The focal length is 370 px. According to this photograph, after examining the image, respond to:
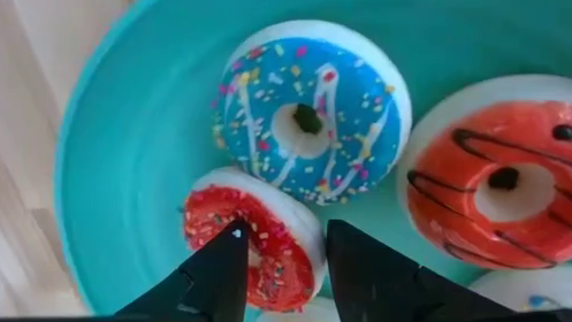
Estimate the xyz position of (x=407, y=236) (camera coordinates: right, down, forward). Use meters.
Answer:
(0.038, 0.024, 0.119)

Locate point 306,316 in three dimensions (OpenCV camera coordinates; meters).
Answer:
(0.007, 0.052, 0.122)

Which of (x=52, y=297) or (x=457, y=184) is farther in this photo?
(x=52, y=297)

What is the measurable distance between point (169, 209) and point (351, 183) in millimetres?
75

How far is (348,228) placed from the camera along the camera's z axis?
0.098 meters

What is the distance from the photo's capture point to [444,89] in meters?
0.099

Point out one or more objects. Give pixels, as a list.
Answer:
- red donut [252,253]

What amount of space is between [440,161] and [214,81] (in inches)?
2.53

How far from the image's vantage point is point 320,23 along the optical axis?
8.4cm

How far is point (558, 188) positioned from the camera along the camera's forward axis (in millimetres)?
84

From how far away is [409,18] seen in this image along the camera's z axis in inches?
3.62

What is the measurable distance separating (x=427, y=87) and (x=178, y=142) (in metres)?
0.077

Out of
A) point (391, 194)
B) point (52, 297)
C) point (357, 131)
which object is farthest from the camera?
point (52, 297)

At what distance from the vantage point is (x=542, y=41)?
3.55 inches

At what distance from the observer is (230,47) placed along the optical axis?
0.330 ft

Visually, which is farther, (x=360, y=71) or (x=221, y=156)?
(x=221, y=156)

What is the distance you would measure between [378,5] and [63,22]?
105 mm

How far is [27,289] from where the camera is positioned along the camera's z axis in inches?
7.97
